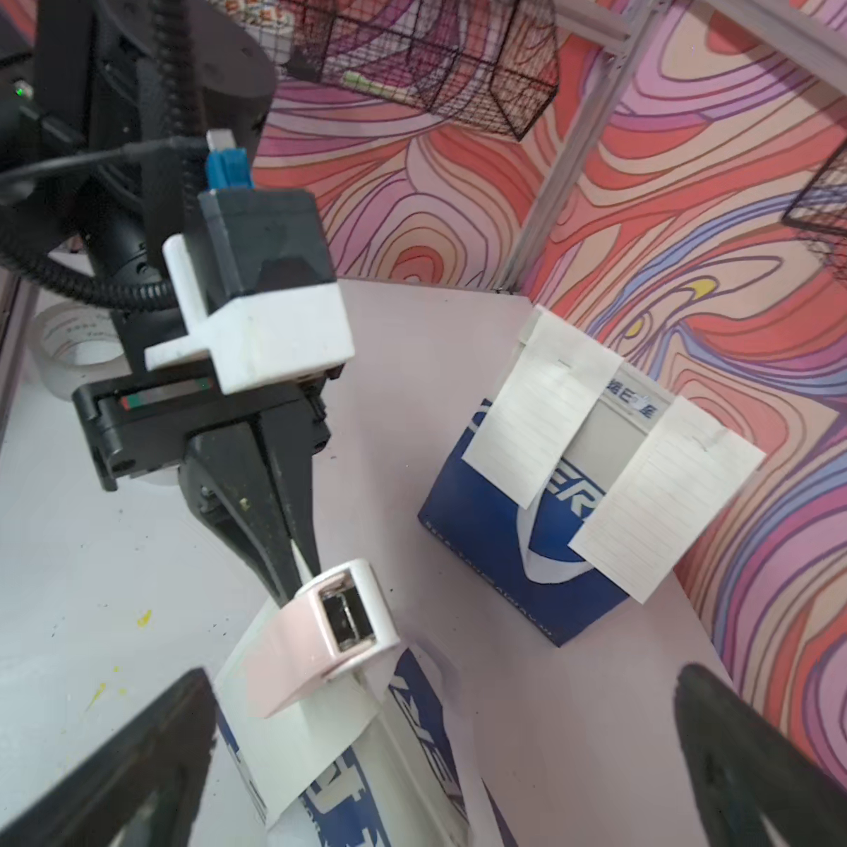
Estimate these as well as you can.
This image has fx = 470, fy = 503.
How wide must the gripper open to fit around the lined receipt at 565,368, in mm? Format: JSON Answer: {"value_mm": 71}
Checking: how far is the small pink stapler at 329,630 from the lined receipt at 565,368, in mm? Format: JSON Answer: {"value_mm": 295}
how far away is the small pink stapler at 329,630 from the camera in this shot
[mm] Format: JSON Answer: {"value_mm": 137}
